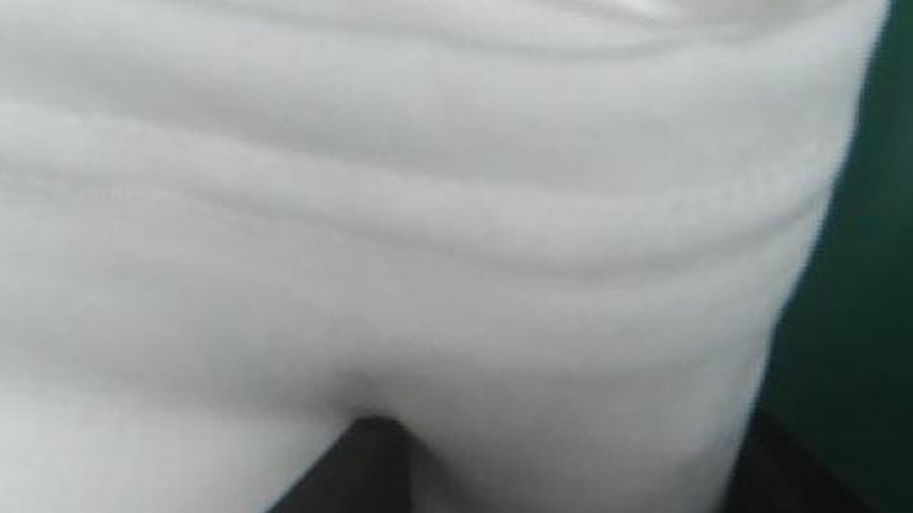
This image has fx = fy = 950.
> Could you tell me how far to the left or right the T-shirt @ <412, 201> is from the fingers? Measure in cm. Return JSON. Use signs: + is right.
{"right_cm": -1.6}
